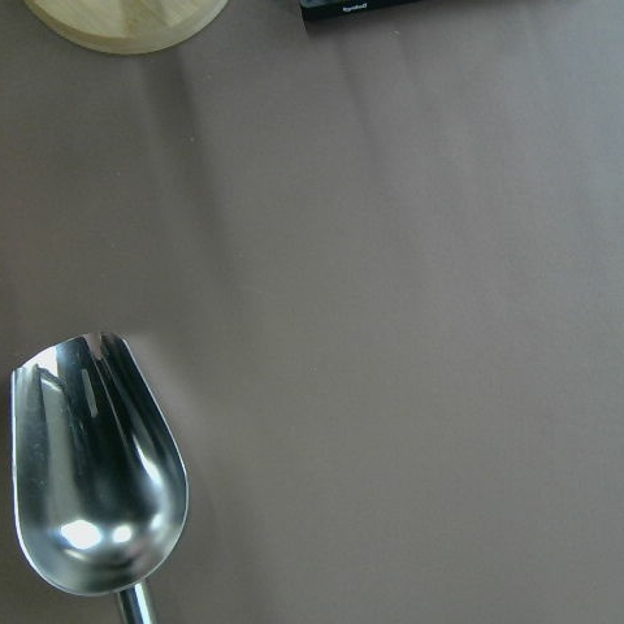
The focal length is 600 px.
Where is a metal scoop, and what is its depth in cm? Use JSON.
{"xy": [100, 486], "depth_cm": 34.4}
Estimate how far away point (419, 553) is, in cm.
37.8
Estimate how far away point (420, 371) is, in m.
0.383
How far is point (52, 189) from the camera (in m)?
0.377
